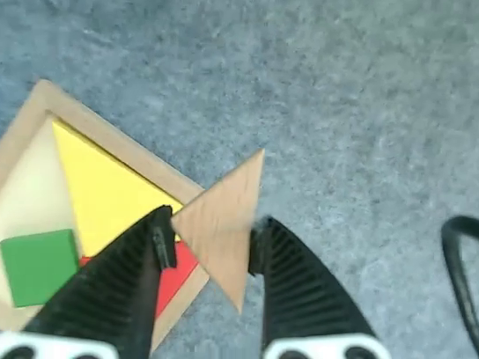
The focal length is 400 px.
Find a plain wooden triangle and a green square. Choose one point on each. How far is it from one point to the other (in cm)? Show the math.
Plain wooden triangle: at (215, 222), depth ≈ 11.3 cm
Green square: at (41, 260), depth ≈ 19.7 cm
Gap across the image ≈ 9.3 cm
Depth gap = 19.7 - 11.3 = 8.4 cm
Total distance = sqrt(gap across the image^2 + depth gap^2) = sqrt(9.3^2 + 8.4^2) = 12.5 cm
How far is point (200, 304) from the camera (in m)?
0.21
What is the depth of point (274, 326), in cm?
8.3
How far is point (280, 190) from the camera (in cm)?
20.0
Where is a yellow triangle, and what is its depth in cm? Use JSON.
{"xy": [114, 196], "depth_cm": 19.3}
